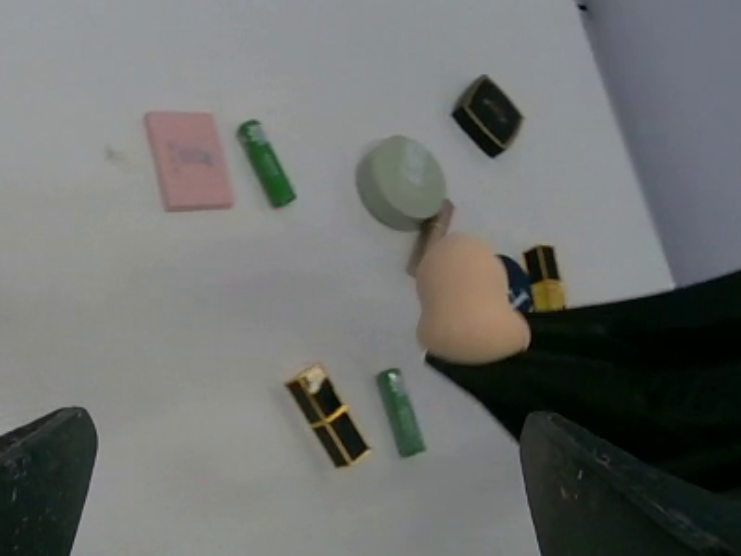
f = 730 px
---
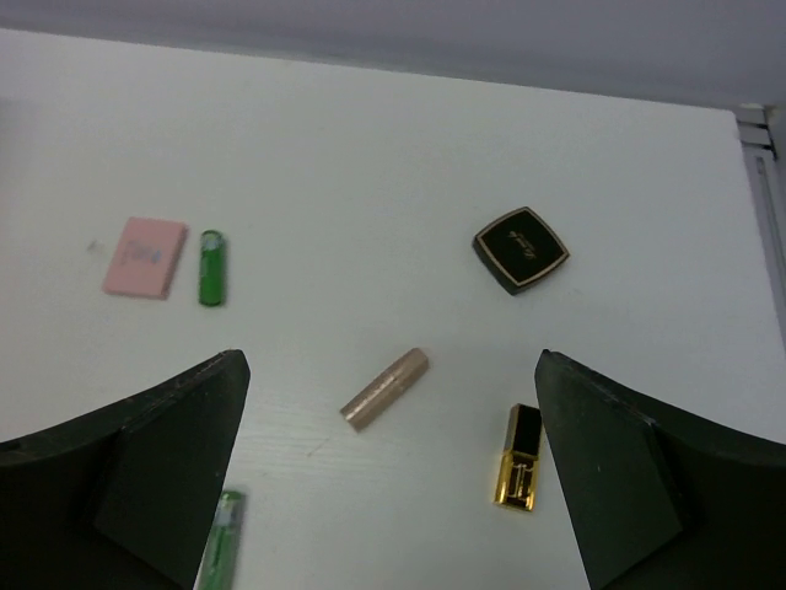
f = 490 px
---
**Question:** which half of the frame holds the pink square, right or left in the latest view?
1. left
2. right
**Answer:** 1

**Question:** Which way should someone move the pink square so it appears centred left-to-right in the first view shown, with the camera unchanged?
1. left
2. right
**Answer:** 2

